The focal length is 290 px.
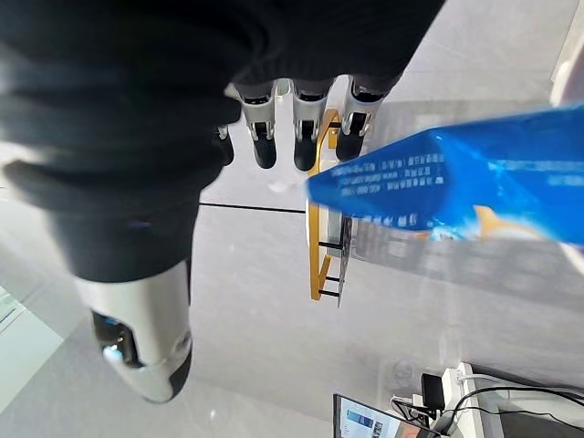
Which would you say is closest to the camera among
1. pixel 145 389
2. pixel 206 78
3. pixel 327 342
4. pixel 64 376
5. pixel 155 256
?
pixel 206 78

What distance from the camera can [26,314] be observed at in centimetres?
153.1

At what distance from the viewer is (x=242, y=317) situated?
962 millimetres

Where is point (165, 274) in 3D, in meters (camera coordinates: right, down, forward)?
(-0.036, 0.014, 0.093)

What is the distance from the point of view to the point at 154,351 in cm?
10.5

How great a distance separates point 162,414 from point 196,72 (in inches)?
55.25

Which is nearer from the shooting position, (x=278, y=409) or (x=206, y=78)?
(x=206, y=78)

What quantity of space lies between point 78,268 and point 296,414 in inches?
49.67

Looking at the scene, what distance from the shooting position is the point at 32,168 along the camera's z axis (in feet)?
0.207

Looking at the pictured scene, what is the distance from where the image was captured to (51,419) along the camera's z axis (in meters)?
1.177

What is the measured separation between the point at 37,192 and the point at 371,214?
119 mm

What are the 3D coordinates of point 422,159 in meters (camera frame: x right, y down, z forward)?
(0.064, -0.032, 0.126)

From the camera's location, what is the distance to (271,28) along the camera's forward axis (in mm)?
63

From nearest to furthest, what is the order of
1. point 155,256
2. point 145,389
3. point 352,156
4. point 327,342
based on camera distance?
point 155,256, point 145,389, point 352,156, point 327,342

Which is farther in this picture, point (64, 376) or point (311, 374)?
point (64, 376)

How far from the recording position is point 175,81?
6.0 cm

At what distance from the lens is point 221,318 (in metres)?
1.011

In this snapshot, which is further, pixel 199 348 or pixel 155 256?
pixel 199 348

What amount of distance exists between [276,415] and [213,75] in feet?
4.245

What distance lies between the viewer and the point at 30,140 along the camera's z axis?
0.197 ft

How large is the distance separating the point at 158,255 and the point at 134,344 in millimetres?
37

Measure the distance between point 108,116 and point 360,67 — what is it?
71 millimetres

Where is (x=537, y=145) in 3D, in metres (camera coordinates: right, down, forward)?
(0.078, -0.026, 0.084)
